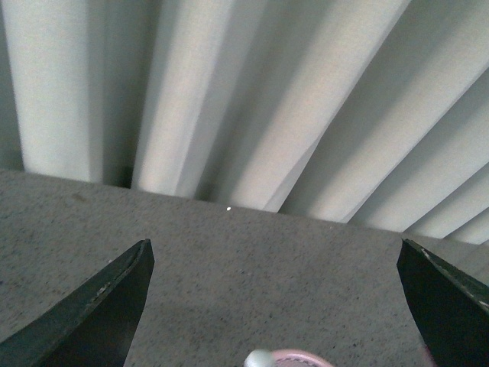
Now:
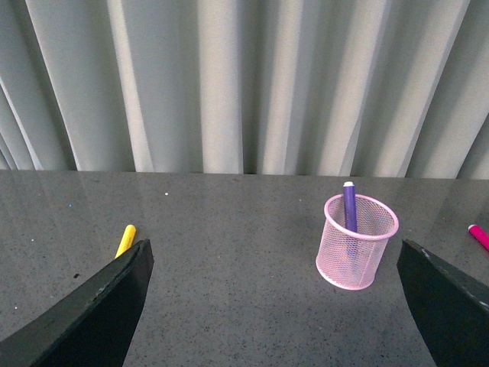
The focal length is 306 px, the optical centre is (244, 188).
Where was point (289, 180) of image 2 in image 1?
[183, 208]
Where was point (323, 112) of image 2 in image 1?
[261, 107]
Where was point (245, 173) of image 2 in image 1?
[108, 179]
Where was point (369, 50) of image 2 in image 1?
[377, 18]
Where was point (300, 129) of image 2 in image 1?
[216, 129]
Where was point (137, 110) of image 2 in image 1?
out of view
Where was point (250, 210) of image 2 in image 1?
[79, 286]
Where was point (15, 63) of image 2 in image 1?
out of view
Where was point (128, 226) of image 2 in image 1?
out of view
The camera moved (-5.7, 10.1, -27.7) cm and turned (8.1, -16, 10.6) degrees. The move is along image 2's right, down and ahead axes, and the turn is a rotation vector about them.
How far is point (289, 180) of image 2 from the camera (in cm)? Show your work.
Same point in image 1: (183, 208)
Lens distortion: small
Corrected for the turn = (183, 208) rotated by (-8.1, 16, -10.6) degrees = (277, 255)
Shift in y = 255 − 180 = 75 px
Pixels from centre = 255 − 188 = 67 px
Depth = (focal length × move down − pixels from centre × move ahead) / shift = (306 × 10.1 − 67 × (-27.7)) / 75 = (3090.6 − (-1855.9)) / 75 = 4946.5 / 75 = 66.0 cm
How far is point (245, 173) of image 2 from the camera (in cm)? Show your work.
Same point in image 1: (108, 179)
Lens distortion: small
Corrected for the turn = (108, 179) rotated by (-8.1, 16, -10.6) degrees = (204, 237)
Shift in y = 237 − 173 = 64 px
Pixels from centre = 237 − 188 = 49 px
Depth = (focal length × move down − pixels from centre × move ahead) / shift = (306 × 10.1 − 49 × (-27.7)) / 64 = (3090.6 − (-1357.3)) / 64 = 4447.9 / 64 = 69.5 cm
